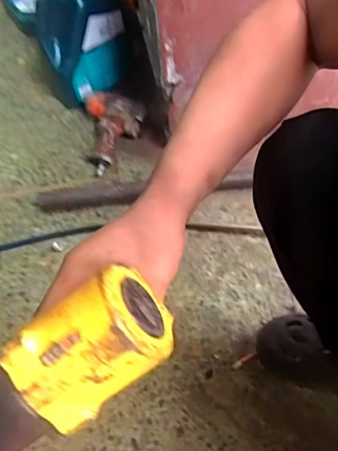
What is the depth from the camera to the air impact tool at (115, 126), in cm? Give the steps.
Edge pixels: (102, 93), (102, 176)
True span across the view ≈ 19.6 cm
Span in the image = 176 − 93 = 83 px
Focal length ≈ 420 px
Distance from the camera = focal length × true span ÷ span in the image = 420 × 19.6 ÷ 83 = 99.2 cm
